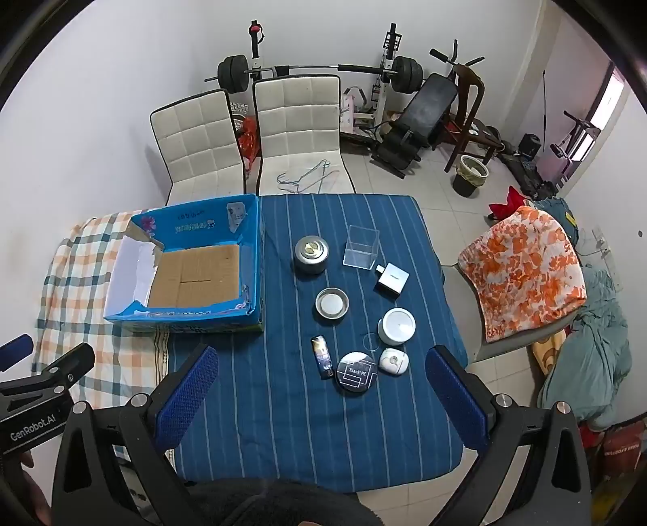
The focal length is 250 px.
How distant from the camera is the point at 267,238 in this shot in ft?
1.818

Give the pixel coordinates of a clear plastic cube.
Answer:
(361, 247)

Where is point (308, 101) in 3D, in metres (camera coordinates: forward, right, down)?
(0.907, -0.058, -0.758)

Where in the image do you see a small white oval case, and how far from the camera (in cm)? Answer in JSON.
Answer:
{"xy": [393, 361], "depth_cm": 42.4}

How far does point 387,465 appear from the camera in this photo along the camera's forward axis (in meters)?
0.344

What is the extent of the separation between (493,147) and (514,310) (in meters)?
1.600

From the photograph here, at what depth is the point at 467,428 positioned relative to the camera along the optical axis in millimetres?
68

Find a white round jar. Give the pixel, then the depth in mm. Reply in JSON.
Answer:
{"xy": [397, 325], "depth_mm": 441}

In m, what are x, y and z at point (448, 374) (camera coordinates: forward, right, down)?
(0.088, 0.053, 0.043)

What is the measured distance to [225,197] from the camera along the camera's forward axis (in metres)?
0.464

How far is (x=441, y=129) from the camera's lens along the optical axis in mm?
1600

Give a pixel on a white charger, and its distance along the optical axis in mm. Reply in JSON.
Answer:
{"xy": [391, 278], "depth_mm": 490}

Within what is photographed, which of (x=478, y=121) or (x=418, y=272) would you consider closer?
(x=418, y=272)

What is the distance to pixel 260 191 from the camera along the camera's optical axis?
3.269 ft

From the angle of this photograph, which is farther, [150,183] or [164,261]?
[150,183]

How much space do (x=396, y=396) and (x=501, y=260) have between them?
1.953ft

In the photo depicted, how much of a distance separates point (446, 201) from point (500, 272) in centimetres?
110.0

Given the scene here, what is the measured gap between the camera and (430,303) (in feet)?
1.627

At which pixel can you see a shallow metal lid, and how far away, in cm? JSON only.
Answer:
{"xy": [332, 304], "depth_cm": 47.3}

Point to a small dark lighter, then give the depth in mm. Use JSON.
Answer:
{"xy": [322, 357], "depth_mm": 435}

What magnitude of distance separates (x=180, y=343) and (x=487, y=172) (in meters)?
2.023

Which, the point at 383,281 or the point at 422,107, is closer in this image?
the point at 383,281

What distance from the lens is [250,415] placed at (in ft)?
1.260
